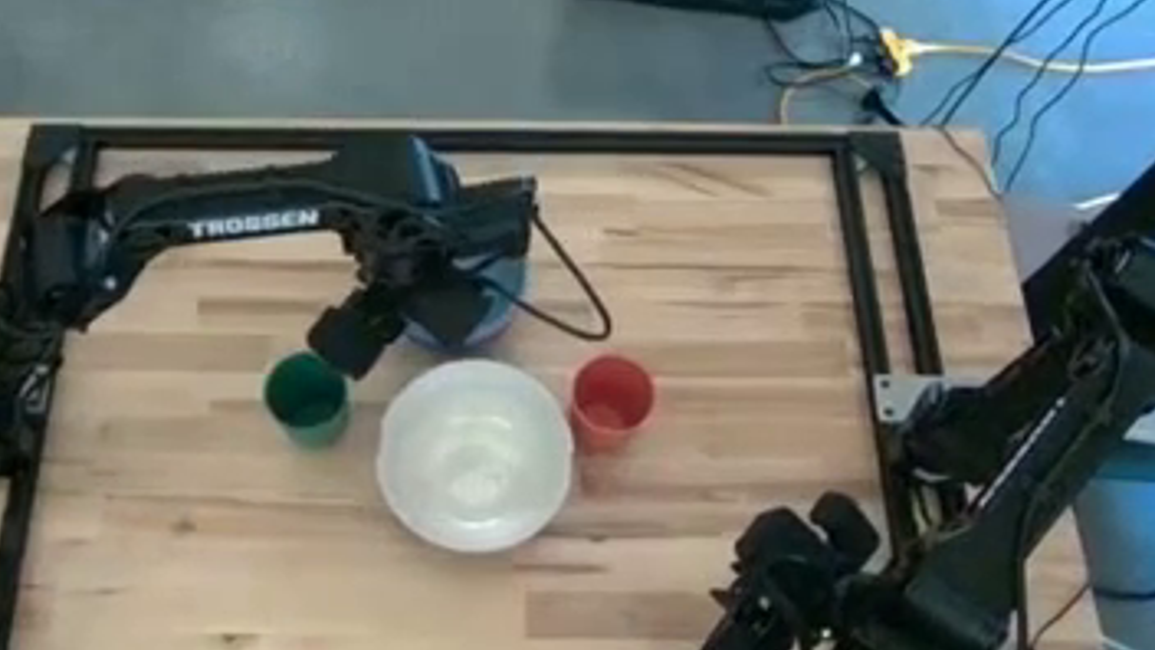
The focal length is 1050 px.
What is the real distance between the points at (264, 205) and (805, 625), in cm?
51.3
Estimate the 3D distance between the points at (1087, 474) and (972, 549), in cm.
8.3
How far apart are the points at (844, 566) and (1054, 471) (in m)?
0.18
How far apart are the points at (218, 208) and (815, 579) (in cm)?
52.0
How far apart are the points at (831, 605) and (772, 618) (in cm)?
6.7
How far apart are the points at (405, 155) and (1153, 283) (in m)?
0.51
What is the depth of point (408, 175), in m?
0.75
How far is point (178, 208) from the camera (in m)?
0.72
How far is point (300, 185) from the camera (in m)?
0.74
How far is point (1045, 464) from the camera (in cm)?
65.7
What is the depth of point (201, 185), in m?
0.73
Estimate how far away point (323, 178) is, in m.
0.75
